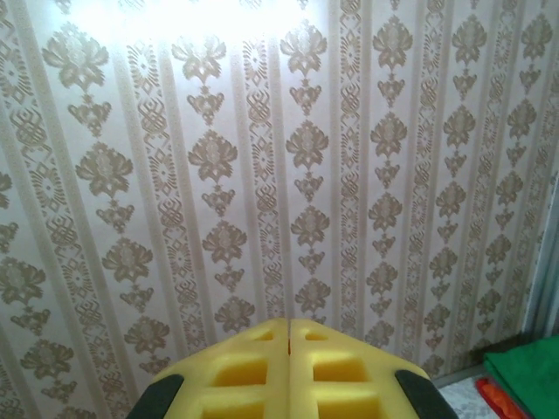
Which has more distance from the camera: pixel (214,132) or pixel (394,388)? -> pixel (214,132)
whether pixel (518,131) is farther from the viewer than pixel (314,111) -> yes
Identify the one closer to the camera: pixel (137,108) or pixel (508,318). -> pixel (137,108)
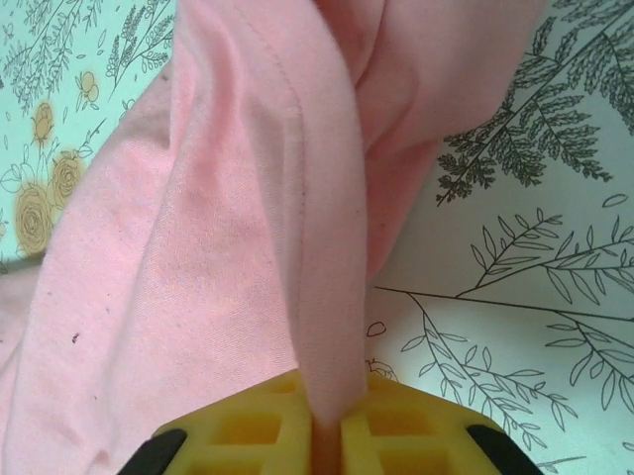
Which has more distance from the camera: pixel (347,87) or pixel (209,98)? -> pixel (209,98)
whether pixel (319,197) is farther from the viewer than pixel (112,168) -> no
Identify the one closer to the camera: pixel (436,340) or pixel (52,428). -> pixel (436,340)
